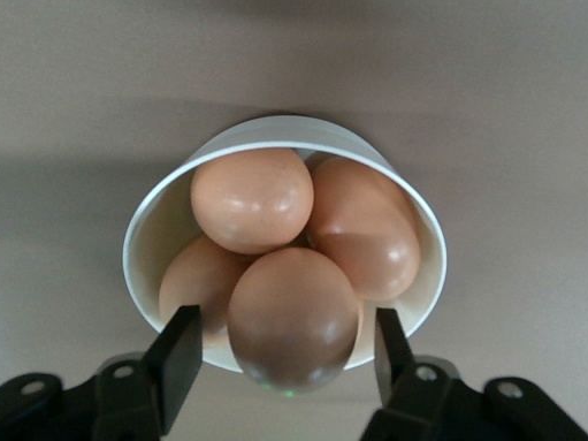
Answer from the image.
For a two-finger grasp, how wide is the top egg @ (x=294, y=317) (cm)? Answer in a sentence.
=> The true width of the top egg @ (x=294, y=317) is 4.1 cm.
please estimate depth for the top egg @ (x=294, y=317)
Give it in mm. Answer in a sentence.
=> The range from the camera to the top egg @ (x=294, y=317) is 129 mm.
